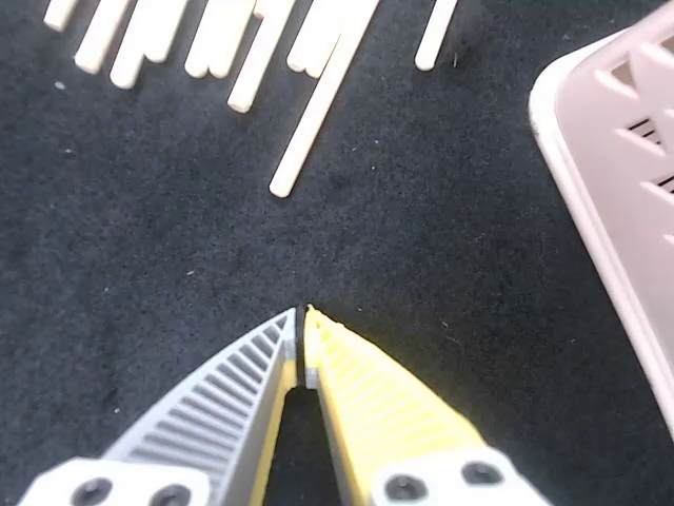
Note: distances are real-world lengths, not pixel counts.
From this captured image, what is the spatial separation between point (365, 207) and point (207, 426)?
89 millimetres

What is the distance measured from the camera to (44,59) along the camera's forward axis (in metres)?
0.147

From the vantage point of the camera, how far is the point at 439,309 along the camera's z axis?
158 mm

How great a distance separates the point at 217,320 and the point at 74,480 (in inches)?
3.22

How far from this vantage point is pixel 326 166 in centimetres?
15.6

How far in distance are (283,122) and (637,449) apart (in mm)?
164

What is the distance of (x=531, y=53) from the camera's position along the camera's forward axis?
164 millimetres

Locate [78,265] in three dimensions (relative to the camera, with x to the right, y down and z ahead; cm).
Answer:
(-7.5, 0.5, 14.6)

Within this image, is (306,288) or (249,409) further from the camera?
(306,288)

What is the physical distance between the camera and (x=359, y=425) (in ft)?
0.297

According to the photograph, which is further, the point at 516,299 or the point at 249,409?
the point at 516,299

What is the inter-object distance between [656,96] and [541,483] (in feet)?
0.405

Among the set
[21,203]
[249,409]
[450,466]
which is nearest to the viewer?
[450,466]

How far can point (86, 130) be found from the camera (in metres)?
0.148

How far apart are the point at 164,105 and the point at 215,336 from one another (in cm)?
7.4

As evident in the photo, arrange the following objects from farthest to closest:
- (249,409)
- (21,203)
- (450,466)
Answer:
(21,203), (249,409), (450,466)

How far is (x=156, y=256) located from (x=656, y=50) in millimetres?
147

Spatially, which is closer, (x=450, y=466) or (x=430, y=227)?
(x=450, y=466)

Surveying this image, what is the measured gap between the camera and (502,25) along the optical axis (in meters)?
0.163

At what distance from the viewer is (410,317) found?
15.6 cm

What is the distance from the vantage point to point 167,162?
0.151 meters

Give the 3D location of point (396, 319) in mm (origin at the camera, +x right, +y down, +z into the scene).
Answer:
(23, 24, 156)

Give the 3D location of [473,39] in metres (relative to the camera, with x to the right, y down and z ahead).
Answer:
(0.050, -0.070, 0.162)
